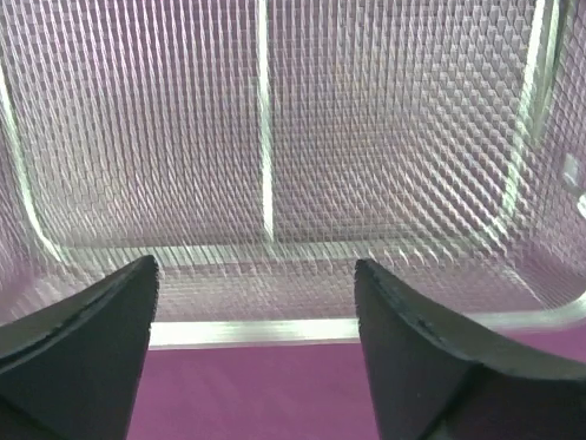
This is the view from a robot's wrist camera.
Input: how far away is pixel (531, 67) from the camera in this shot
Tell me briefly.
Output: The estimated depth of pixel (531, 67) from the camera is 271 mm.
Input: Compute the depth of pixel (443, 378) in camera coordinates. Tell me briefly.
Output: Pixel (443, 378) lies at roughly 71 mm from the camera.
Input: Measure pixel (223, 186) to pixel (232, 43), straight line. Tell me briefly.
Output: In the real scene, pixel (223, 186) and pixel (232, 43) are separated by 85 mm, point to point.
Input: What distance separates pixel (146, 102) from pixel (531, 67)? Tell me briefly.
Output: As the crow flies, pixel (146, 102) to pixel (531, 67) is 224 mm.
